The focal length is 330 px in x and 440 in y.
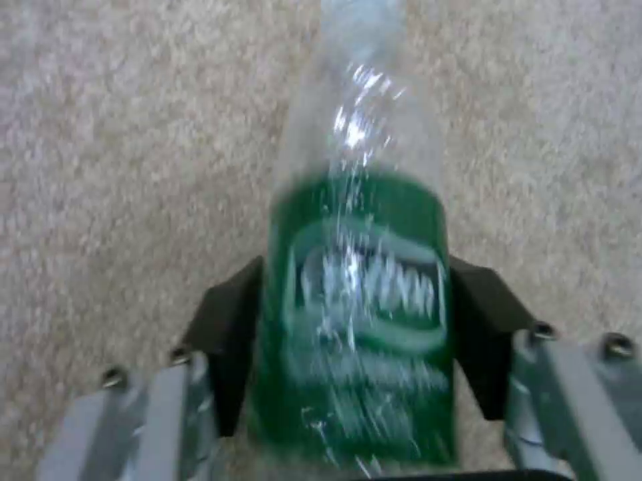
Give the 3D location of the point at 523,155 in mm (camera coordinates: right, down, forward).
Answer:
(114, -34, 183)

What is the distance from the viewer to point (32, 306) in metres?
0.111

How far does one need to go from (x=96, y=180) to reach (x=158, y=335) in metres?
0.052

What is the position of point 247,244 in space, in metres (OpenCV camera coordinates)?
(-0.029, 0.002, 0.133)

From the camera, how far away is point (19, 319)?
0.109m

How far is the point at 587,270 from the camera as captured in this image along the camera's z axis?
172 mm

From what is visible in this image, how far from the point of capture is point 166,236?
12.7 centimetres

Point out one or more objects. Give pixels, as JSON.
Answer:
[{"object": "bottle", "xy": [362, 286]}]

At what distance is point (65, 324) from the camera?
11.2cm

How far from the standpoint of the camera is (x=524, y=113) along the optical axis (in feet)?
0.631

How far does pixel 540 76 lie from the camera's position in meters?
0.204

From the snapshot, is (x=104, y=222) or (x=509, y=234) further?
(x=509, y=234)

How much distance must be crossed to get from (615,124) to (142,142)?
27.3 centimetres

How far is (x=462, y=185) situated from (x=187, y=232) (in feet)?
0.431

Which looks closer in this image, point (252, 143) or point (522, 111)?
point (252, 143)

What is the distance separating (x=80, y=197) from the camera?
0.405 feet

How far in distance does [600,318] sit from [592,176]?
2.59 inches
